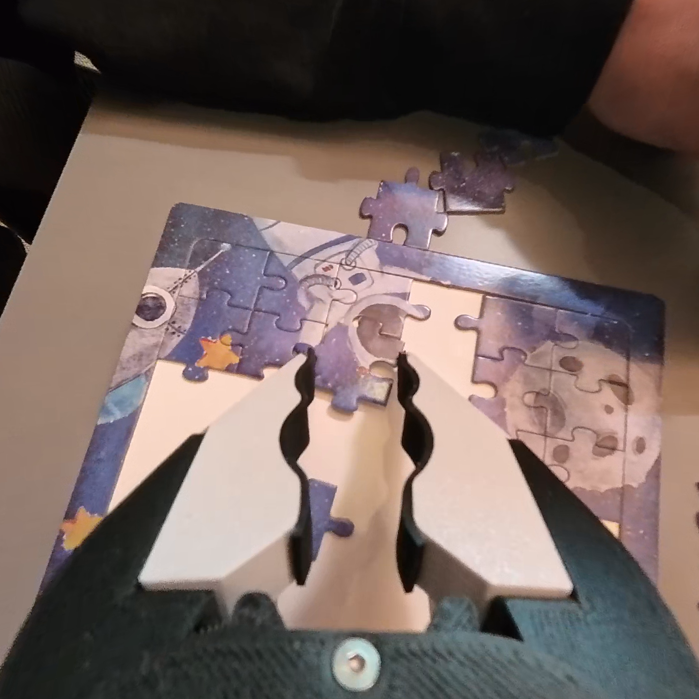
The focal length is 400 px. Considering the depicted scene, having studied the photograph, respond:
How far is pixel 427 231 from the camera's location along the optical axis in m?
0.181

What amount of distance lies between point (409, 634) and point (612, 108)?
0.194 meters

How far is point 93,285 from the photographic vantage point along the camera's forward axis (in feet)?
0.561

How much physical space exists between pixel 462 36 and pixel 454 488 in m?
0.171

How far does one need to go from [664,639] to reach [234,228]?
0.185 meters

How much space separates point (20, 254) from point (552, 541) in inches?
11.43

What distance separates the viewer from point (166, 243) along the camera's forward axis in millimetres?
178

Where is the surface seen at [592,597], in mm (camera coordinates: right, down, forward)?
(38, 39, 57)

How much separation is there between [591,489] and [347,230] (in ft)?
0.478

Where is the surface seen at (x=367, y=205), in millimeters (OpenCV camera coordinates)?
(8, -63, 185)

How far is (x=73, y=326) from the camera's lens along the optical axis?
0.542 ft

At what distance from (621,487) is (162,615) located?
161 millimetres

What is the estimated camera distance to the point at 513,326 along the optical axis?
0.167 meters

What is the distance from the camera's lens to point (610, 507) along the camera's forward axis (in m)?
0.143

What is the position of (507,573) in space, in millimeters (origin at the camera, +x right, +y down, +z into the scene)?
(26, 37, 60)

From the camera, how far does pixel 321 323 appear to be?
16.7 cm

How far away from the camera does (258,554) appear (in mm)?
64

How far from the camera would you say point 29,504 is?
5.61 inches
